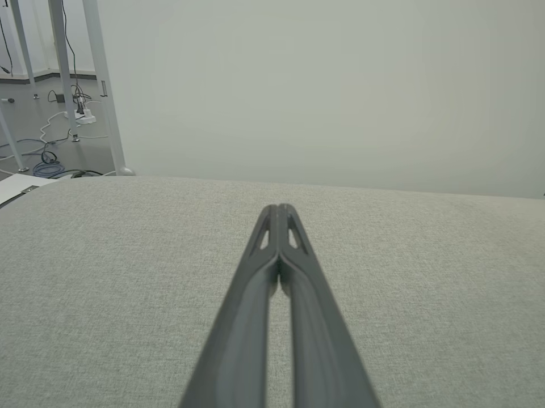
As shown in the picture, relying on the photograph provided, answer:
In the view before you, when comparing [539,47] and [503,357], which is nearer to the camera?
[503,357]

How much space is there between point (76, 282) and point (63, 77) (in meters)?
1.432

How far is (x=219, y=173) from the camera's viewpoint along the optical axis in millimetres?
716

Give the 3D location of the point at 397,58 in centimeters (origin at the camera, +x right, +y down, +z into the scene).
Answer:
(25.7, -30.1, 56.2)

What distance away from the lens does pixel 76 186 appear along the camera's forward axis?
0.422m

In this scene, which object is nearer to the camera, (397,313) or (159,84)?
(397,313)

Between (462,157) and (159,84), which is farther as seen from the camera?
(462,157)

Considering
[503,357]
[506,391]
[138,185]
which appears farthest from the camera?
[138,185]

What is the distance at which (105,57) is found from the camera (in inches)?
22.29

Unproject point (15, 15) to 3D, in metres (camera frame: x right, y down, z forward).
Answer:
(-1.702, -1.251, 1.664)

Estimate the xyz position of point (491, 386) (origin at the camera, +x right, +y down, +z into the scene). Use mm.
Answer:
(171, 143, 215)

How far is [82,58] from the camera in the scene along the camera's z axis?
2.203 meters

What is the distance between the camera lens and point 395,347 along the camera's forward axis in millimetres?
234

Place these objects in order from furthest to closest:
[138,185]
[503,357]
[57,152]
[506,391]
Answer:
1. [57,152]
2. [138,185]
3. [503,357]
4. [506,391]

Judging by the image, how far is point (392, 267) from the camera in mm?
309

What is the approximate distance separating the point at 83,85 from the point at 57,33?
124.8 cm

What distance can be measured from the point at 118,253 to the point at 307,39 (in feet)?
1.690

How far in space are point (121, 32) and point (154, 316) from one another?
1.893ft

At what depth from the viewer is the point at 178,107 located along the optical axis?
2.044ft

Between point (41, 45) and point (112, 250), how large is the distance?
305.2 cm

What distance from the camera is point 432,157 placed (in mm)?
685

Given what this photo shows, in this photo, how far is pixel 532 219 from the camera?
445 millimetres

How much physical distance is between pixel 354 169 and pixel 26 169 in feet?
4.453
